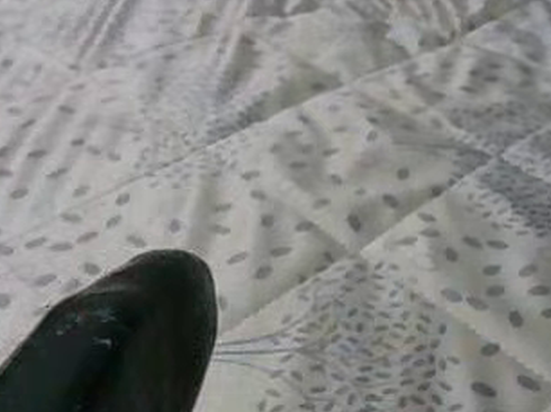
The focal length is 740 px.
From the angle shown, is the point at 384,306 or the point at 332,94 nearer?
the point at 384,306

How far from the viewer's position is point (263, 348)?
258mm

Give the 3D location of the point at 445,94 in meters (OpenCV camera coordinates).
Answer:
(0.090, -0.059, 0.387)

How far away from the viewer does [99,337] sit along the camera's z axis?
0.074 meters

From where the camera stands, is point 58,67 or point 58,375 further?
point 58,67

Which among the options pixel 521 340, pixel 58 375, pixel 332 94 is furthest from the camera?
pixel 332 94

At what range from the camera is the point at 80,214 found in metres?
0.319

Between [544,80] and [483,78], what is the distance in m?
0.035

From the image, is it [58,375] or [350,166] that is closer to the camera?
[58,375]

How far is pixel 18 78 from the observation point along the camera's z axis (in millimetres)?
407

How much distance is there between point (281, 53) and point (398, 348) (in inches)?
8.73

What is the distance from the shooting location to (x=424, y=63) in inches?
16.32

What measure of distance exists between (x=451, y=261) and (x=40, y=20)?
0.294 meters

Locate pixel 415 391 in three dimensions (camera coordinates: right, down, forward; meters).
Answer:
(0.046, 0.062, 0.239)

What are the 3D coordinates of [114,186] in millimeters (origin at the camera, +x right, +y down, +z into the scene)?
(-68, -8, 333)

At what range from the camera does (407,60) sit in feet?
1.373

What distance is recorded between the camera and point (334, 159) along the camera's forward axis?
1.126 feet

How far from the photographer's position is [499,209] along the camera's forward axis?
31.1 centimetres

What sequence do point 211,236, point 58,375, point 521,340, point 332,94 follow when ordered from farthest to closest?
point 332,94 > point 211,236 > point 521,340 > point 58,375

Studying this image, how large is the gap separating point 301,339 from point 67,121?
7.03 inches

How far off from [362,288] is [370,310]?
11 mm

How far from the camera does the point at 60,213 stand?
0.321 metres

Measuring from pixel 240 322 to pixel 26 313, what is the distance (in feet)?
0.251
